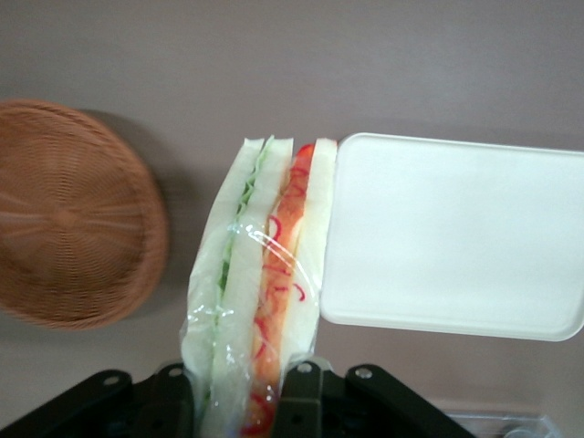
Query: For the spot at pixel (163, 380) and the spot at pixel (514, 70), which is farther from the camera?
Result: the spot at pixel (514, 70)
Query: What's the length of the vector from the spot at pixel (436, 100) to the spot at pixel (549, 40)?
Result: 0.138 m
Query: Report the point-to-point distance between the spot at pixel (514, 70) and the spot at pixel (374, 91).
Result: 0.165 m
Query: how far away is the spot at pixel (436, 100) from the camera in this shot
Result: 0.429 m
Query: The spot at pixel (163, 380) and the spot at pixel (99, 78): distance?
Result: 0.445 m
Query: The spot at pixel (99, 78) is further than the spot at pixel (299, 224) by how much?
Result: 0.293 m
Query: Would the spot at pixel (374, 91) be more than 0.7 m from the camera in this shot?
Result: no
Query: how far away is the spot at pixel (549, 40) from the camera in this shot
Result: 0.407 m
